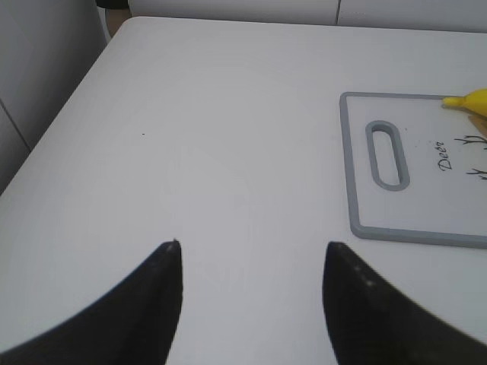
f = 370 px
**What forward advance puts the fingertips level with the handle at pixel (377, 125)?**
Looks like 37.0 cm.

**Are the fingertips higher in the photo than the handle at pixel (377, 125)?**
No.

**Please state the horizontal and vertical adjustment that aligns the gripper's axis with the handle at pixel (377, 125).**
The in-plane displacement from the gripper axis to the handle at pixel (377, 125) amounts to 16.5 cm to the right and 4.1 cm down.

